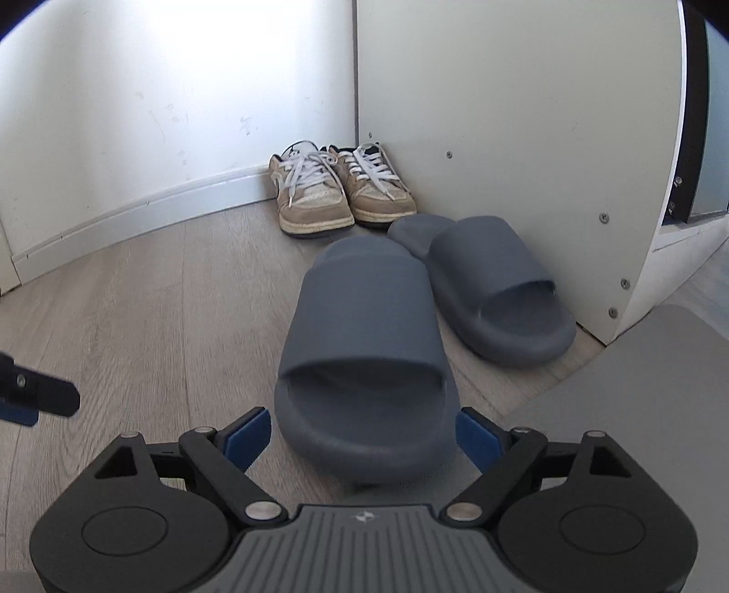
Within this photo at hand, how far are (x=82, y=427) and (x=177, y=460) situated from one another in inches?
8.56

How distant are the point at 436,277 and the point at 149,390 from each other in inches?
10.43

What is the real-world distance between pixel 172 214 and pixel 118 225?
0.349ft

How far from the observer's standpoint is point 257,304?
31.5 cm

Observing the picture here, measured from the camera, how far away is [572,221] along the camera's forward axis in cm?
25.8

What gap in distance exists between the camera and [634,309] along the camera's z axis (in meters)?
0.249

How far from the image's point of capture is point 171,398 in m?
0.223

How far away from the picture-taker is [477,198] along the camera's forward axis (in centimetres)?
36.3

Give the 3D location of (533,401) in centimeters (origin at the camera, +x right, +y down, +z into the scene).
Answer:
(12.1, 5.1, 21.8)

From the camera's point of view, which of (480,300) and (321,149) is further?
(321,149)

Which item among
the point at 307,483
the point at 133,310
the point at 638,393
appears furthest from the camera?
the point at 133,310

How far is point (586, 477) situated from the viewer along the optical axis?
2.31 inches

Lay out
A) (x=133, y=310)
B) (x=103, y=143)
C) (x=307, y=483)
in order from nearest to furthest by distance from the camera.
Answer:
1. (x=307, y=483)
2. (x=133, y=310)
3. (x=103, y=143)

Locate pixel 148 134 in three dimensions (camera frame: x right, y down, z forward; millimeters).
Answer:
(-363, -327, 409)

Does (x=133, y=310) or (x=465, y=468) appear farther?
(x=133, y=310)

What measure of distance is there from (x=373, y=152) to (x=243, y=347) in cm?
39.7

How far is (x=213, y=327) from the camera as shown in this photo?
288 mm

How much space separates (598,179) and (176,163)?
60.1 centimetres

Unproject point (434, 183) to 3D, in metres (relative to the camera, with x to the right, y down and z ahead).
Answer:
(0.095, -0.201, 0.427)

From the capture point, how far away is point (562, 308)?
0.257m

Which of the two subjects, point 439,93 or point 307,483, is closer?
point 307,483

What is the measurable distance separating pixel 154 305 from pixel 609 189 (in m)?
0.459

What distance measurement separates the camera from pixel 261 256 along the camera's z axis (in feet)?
1.303
